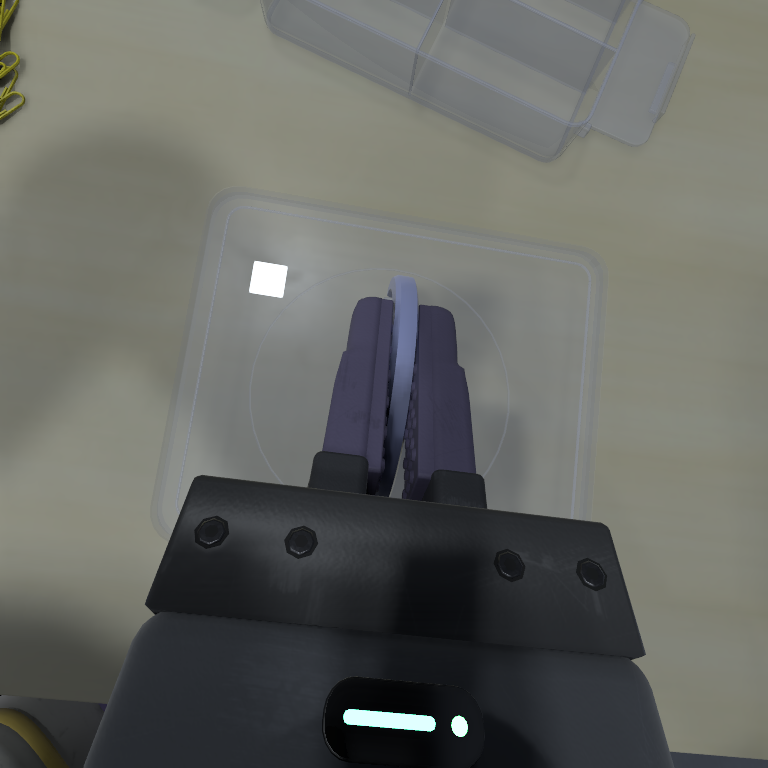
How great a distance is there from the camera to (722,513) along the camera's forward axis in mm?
190

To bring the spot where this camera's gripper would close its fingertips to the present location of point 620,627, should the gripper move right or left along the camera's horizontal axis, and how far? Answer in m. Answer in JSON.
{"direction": "right", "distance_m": 0.029}

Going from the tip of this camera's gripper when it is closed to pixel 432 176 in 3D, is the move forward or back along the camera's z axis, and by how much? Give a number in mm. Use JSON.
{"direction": "forward", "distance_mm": 66}

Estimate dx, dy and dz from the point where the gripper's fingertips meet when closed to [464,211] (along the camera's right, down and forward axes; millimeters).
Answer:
(31, -59, 66)

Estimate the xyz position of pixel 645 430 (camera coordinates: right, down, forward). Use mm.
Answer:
(114, 20, 191)

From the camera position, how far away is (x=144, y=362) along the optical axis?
17.7 centimetres

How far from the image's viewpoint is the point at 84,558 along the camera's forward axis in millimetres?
168

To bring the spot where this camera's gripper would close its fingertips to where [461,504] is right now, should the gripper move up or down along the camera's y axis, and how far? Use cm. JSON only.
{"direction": "down", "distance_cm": 4.0}

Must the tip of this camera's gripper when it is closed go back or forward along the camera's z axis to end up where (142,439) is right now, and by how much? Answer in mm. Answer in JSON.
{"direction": "forward", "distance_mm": 45}

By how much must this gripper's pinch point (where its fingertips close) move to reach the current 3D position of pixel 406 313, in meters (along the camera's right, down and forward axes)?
(0.001, -0.001, -0.014)

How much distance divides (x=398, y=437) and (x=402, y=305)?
0.115ft

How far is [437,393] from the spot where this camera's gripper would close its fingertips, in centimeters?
3.6

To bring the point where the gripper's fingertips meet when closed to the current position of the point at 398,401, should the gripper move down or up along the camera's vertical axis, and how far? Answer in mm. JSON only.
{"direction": "down", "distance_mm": 22}

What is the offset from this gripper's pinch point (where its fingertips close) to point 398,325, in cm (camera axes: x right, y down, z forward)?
(-0.1, 0.3, -1.6)

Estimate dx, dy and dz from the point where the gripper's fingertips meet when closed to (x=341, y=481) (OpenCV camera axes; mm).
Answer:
(-13, 36, -49)

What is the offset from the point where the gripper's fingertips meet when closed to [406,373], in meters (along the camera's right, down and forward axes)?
(0.000, 0.015, -0.020)

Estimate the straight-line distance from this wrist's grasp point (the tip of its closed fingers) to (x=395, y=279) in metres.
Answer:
0.014

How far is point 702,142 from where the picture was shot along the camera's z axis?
8.19 inches
